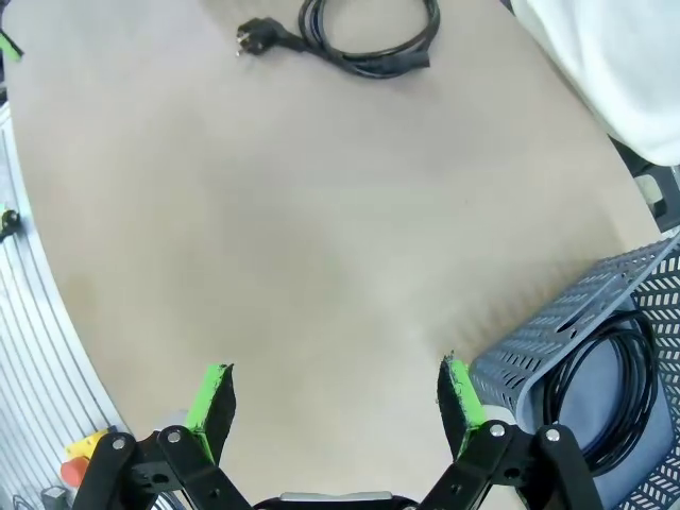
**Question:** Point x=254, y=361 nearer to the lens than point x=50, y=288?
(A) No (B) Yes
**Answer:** B

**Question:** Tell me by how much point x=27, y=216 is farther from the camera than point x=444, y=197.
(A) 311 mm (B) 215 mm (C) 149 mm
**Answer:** C

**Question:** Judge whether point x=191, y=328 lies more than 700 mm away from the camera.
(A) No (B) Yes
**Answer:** A

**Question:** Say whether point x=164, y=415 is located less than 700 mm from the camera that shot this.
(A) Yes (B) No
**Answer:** A

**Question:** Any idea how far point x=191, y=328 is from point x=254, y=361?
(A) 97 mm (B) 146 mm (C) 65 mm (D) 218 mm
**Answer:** C

